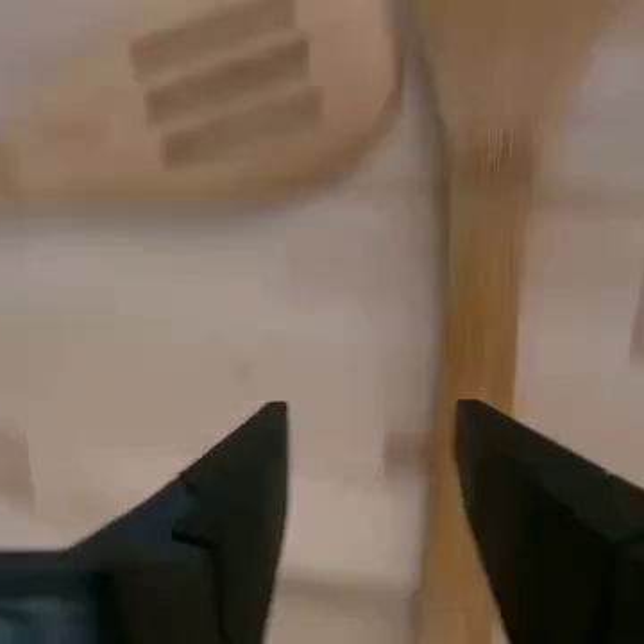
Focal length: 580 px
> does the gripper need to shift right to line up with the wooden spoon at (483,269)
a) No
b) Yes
b
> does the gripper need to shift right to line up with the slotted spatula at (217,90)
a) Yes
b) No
b
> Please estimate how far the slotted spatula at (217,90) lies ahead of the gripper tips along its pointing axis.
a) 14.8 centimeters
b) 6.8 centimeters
b
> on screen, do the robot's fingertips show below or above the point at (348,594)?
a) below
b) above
b
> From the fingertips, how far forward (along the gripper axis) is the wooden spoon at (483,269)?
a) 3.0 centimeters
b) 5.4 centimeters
b
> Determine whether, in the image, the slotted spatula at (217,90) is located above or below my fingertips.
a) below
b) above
b
